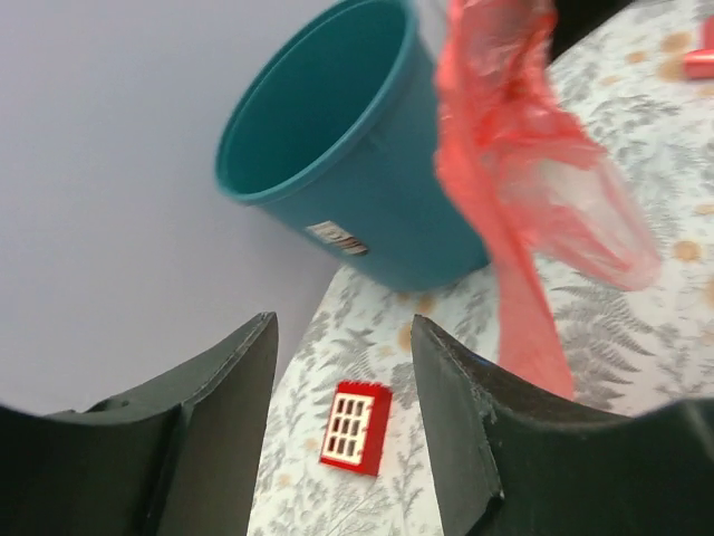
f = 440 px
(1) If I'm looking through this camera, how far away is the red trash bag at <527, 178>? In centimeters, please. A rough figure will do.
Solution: 18 centimeters
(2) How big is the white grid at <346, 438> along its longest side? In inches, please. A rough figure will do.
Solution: 3 inches
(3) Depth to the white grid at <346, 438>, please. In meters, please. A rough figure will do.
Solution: 0.50 meters
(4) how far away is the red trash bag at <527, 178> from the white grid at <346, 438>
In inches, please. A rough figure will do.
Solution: 16 inches
